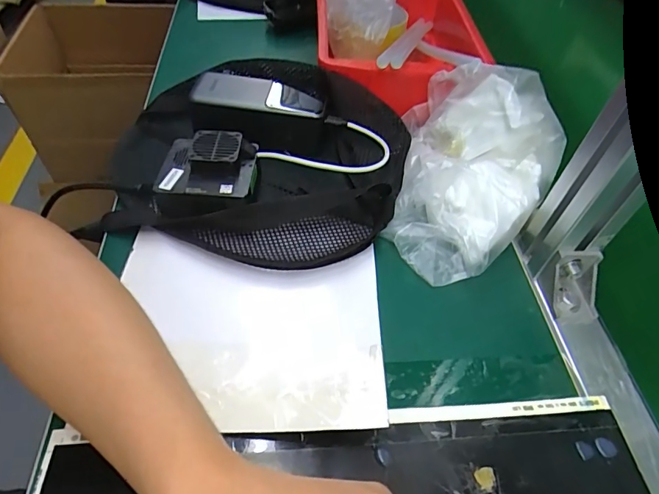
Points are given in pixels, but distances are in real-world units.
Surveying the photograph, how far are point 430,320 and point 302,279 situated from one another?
10.6cm

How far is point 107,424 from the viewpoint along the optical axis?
226 millimetres

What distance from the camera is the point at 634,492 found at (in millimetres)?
269

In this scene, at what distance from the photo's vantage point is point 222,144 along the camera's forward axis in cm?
38.4

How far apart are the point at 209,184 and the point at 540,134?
0.284 m

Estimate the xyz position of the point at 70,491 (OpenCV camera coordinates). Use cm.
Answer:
(-14.7, 13.9, 25.3)

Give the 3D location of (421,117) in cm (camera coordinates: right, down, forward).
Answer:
(9.2, -13.0, 44.7)

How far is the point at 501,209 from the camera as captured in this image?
35.2 cm

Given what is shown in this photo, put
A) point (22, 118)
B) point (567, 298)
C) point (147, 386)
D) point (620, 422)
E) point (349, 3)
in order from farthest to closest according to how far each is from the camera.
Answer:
point (22, 118) > point (349, 3) > point (567, 298) > point (620, 422) > point (147, 386)

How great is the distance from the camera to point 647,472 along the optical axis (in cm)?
27.8

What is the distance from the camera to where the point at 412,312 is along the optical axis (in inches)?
13.98

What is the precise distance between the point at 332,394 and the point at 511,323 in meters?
0.151

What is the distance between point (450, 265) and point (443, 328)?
0.051m

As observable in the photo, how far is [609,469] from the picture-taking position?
27.6 centimetres

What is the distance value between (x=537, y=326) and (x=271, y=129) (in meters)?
0.290

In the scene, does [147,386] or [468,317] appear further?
[468,317]

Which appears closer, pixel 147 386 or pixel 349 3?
pixel 147 386

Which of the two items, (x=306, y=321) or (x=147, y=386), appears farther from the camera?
(x=306, y=321)

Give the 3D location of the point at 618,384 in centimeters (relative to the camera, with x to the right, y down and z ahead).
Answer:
(20.5, 9.7, 31.5)

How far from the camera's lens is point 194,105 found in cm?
42.1

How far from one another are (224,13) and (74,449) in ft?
1.959

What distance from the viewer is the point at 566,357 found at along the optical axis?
0.325m

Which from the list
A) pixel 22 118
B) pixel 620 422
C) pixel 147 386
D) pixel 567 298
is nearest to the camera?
pixel 147 386
